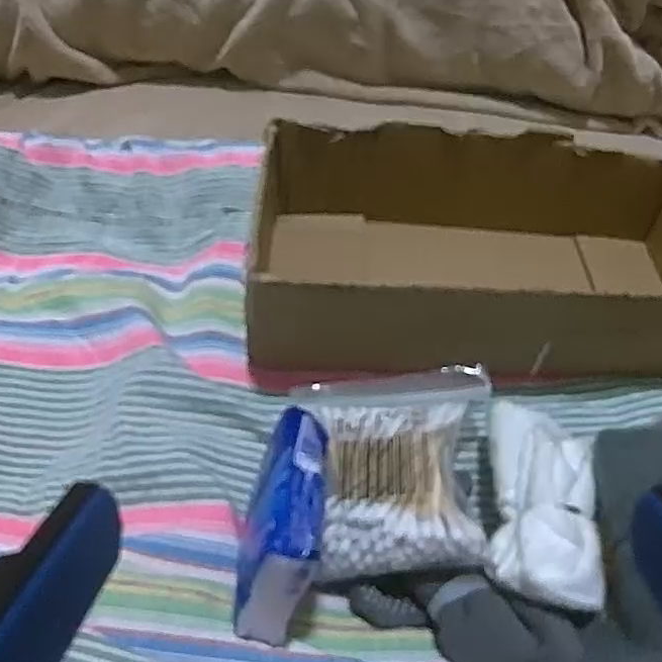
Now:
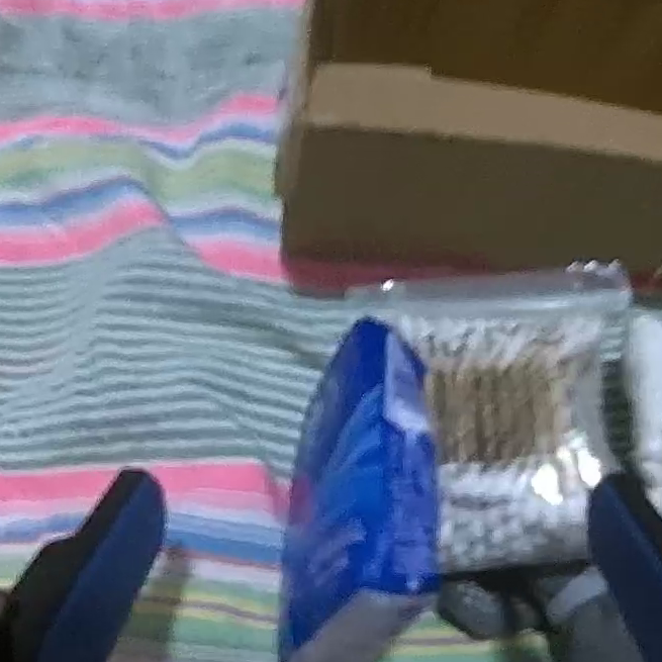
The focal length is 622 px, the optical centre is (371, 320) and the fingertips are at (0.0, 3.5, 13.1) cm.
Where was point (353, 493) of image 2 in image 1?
[271, 510]
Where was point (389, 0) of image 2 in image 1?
[328, 166]
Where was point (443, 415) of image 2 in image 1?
[345, 470]
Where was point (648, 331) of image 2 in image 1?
[505, 413]
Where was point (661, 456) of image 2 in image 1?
[514, 502]
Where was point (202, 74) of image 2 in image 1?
[191, 222]
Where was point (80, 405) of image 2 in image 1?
[106, 466]
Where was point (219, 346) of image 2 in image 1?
[203, 428]
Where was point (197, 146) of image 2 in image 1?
[187, 281]
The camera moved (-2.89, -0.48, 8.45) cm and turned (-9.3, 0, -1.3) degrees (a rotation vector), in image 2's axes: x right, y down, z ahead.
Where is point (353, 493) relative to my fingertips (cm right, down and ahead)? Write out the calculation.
Match in image 1: (271, 510)
Lens distortion: too large to triangulate
Estimated depth ≈ 11.2 cm
Right of the camera = (x − centre x) × depth / focal length = (353 − 371) × 11.2 / 622 = -0.3 cm
Down from the camera = (y − centre y) × depth / focal length = (493 − 320) × 11.2 / 622 = 3.1 cm
From the fingertips = (right, down, depth) − fingertips = (-0.3, 3.1, 11.2) − (0.0, 3.5, 13.1) = (-0.3, -0.4, -1.9) cm
If I closed now, would that point be between the fingertips? yes
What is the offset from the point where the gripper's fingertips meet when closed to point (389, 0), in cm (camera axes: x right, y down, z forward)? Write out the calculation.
Match in image 1: (328, 166)
Lens distortion: large, but it has little effect on this depth
Without the rotation = (328, 166) rotated by (9.3, 0, 1.3) degrees = (330, 52)
Disparity in x = 330 − 389 = -59 px
Pixels from centre = 330 − 371 = -41 px
Depth = (focal length × move right − pixels from centre × move ahead) / disparity = (622 × (-2.89) − (-41) × 8.45) / (-59) = (-1797.58 − (-346.45)) / (-59) = -1451.13 / (-59) = 24.6 cm
Right of the camera ≈ 0.8 cm
Down from the camera ≈ -13.9 cm
From the fingertips = (right, down, depth) − fingertips = (0.8, -13.9, 24.6) − (0.0, 3.5, 13.1) = (0.8, -17.4, 11.5) cm
If I closed now, would that point be between the fingertips? no
